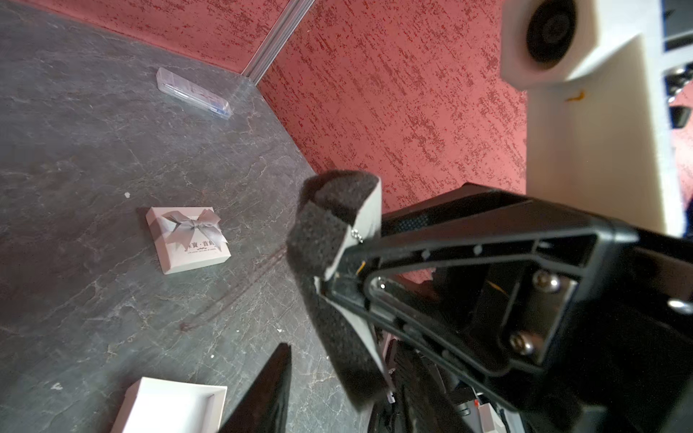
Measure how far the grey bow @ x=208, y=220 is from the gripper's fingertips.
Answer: 293 mm, roughly.
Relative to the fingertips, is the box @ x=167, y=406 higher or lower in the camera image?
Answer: The box @ x=167, y=406 is lower in the camera image.
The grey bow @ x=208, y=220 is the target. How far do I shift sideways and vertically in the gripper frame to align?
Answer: The gripper should go 179 mm to the left and 64 mm down.
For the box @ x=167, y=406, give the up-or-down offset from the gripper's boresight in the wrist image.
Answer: Moving 155 mm down aligns it.
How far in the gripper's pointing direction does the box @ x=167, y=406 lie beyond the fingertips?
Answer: 60 mm in the pointing direction.
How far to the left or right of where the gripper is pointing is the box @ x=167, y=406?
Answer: Close to 159 mm to the left.
